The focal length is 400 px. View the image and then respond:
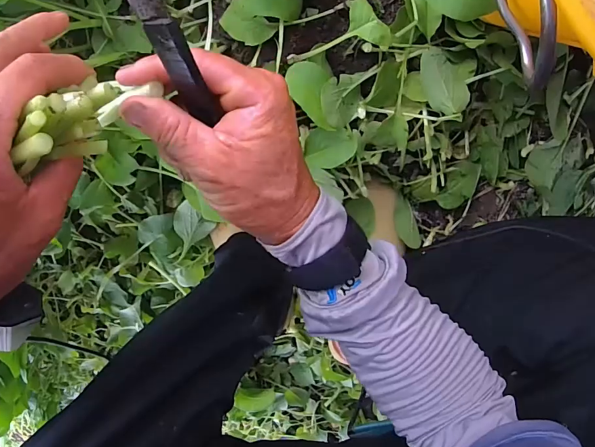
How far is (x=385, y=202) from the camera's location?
50.2 cm

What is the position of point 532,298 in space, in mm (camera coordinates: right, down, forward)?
(241, 78, 348)

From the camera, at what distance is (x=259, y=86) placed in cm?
20.7

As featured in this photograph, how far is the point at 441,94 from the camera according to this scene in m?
0.383

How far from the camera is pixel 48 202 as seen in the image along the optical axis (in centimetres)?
16.1

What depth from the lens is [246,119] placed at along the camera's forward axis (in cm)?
21.3

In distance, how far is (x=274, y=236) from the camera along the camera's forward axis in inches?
9.67

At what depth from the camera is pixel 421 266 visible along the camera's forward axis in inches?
16.91

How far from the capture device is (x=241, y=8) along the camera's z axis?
34.9 cm

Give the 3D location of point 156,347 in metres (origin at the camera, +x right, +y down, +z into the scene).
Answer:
(-0.097, 0.091, 0.269)

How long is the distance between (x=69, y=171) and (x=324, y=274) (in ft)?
0.543

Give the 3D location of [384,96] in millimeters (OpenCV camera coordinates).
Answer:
(95, -126, 394)

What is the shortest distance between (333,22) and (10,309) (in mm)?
381

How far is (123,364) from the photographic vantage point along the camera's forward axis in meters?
0.248

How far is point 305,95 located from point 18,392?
705 millimetres
